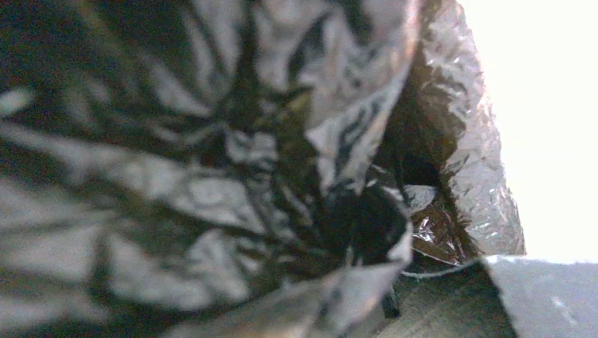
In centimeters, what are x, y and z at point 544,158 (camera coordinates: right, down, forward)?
(27.7, -1.3, 33.8)

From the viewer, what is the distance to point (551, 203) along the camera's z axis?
330 mm

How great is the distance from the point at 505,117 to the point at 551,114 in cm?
4.8

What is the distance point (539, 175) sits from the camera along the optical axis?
0.336m

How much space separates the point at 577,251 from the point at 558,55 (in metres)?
0.223

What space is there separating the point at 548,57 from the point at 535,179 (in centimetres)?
14.8

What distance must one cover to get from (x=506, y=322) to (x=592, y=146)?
430 mm

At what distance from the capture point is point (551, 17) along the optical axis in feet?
1.187

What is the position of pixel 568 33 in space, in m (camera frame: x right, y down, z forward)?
(0.318, -0.161, 0.355)

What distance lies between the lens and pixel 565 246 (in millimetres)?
321

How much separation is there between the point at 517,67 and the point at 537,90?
35 millimetres

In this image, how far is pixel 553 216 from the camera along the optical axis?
1.074ft

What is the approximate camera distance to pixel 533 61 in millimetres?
357

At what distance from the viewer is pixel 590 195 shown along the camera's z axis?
325 mm

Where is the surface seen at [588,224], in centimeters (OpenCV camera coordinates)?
(30.8, 5.8, 32.1)

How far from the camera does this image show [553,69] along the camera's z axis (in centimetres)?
35.2

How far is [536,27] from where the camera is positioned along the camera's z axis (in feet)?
1.190
